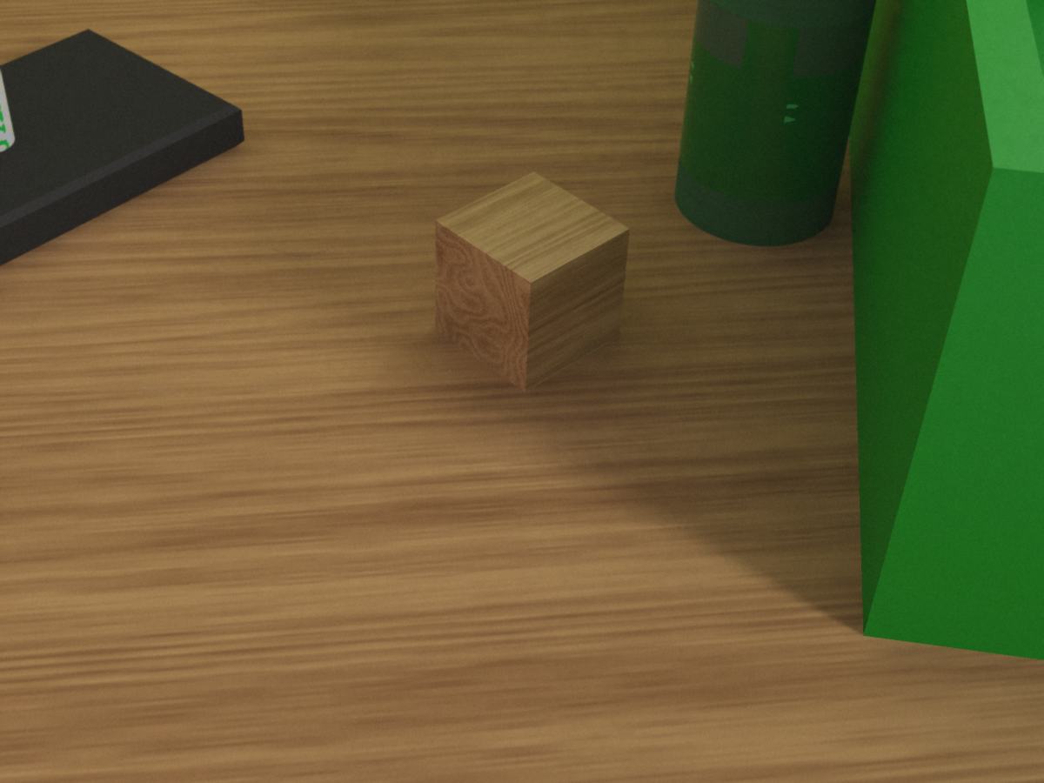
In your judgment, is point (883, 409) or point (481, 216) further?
point (481, 216)

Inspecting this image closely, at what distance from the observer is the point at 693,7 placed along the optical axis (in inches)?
22.01

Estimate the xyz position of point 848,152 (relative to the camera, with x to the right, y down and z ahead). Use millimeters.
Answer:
(104, -76, 486)

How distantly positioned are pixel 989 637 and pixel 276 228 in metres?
0.230

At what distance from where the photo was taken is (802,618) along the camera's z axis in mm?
337

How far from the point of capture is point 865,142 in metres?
0.447

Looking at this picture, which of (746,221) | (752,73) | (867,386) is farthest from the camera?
(746,221)

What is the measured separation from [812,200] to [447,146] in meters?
0.117

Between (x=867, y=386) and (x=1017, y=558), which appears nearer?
(x=1017, y=558)

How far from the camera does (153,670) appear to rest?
32.0cm

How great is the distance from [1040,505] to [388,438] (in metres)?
0.155

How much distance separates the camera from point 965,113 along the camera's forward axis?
28.8 centimetres

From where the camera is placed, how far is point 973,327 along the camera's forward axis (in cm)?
27.7

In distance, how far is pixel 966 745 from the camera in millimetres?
312

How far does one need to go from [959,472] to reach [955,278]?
0.043 metres

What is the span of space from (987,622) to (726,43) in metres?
0.172

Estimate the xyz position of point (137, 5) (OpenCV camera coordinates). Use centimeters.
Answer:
(-13.7, -13.8, 54.4)

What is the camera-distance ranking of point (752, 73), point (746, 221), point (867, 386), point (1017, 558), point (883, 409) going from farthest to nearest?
1. point (746, 221)
2. point (752, 73)
3. point (867, 386)
4. point (883, 409)
5. point (1017, 558)

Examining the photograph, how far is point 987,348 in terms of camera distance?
0.280 m

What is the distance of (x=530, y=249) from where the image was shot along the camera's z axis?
0.379 m

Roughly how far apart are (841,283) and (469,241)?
116mm

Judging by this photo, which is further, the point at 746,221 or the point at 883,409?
the point at 746,221

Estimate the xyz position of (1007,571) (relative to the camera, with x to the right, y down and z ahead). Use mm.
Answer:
(100, 37, 315)
